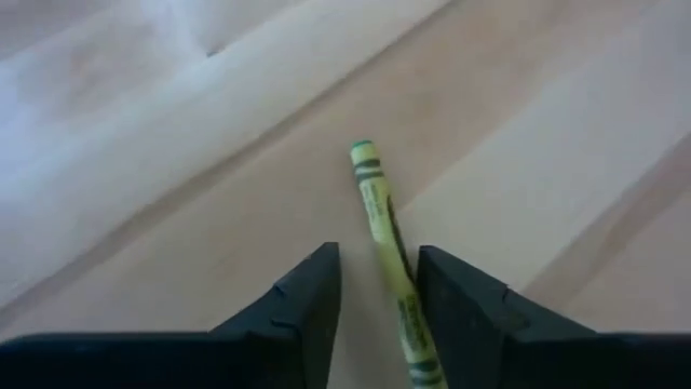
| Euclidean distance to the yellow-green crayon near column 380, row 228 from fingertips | 2.9 cm |
